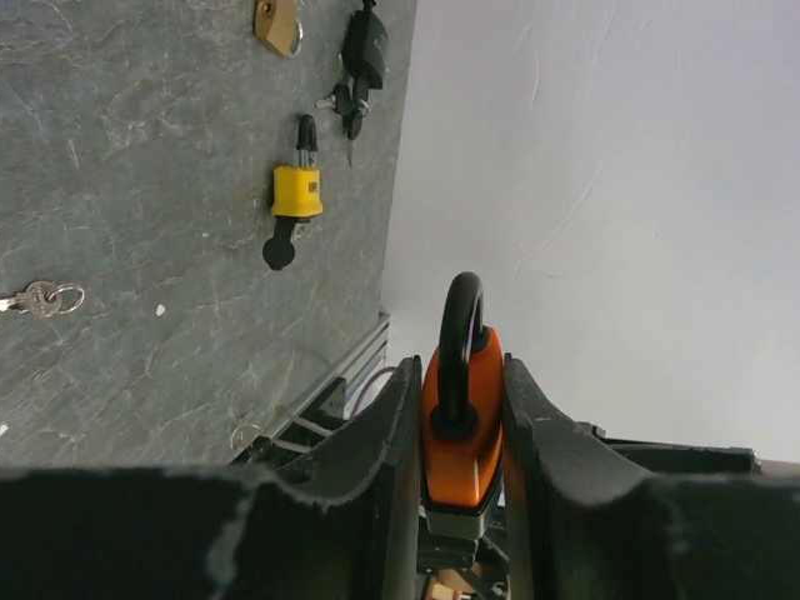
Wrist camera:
**A caption banner slides in from one edge of the photo. From which edge, top or bottom, must it come to cover the yellow lock at (298,205) before the brass padlock at (276,24)?**
bottom

**If the brass padlock at (276,24) gets towed away from the middle of the image, which side goes last, right or left?**
right

